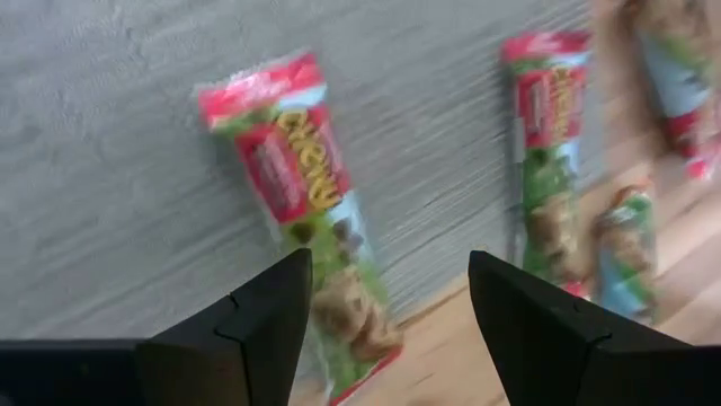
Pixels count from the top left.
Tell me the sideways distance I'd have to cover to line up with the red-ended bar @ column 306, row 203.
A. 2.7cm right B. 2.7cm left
B

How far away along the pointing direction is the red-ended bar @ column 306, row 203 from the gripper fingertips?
0.6cm

